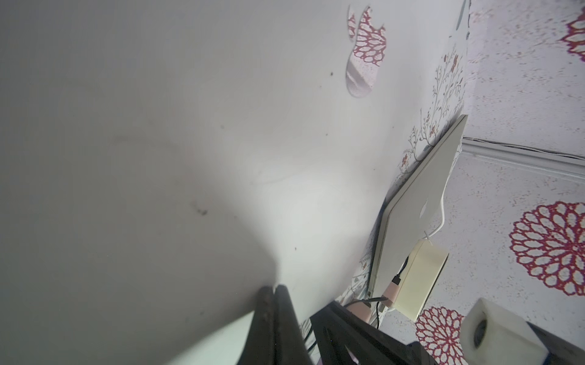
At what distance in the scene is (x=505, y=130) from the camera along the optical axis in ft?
1.60

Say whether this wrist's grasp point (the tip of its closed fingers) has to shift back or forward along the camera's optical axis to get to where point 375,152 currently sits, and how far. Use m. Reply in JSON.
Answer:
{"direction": "forward", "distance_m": 0.044}

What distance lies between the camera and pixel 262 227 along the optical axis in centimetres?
8.0

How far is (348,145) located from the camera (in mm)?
108

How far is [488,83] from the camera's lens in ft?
1.15

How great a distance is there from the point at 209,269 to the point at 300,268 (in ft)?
0.20

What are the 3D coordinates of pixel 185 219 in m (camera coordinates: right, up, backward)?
(-0.025, -0.010, -0.057)

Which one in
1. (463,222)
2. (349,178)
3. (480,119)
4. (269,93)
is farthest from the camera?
(463,222)

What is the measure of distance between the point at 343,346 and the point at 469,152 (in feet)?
2.39

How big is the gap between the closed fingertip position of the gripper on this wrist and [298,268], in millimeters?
22

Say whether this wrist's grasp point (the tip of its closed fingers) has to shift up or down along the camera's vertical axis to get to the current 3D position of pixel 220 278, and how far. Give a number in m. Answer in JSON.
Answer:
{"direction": "up", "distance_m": 0.018}

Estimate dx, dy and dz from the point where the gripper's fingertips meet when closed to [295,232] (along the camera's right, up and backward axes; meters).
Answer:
(0.008, 0.027, -0.003)

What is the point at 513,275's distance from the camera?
54.2 centimetres

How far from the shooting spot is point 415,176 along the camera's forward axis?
0.25 m

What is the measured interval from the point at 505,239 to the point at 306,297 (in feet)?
2.44

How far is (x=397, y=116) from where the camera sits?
0.498ft

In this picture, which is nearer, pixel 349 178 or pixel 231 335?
pixel 231 335

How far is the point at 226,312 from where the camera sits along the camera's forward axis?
0.08m

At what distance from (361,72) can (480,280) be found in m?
0.79

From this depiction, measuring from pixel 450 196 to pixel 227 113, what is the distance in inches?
32.27

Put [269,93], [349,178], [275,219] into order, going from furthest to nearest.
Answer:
[349,178]
[275,219]
[269,93]

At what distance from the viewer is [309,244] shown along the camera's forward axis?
0.11 m

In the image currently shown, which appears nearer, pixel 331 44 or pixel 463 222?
pixel 331 44

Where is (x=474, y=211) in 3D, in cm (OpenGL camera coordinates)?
(58.8, -8.5, -60.7)

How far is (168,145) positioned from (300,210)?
0.207 ft

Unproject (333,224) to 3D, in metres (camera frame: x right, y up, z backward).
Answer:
(0.034, -0.025, -0.124)
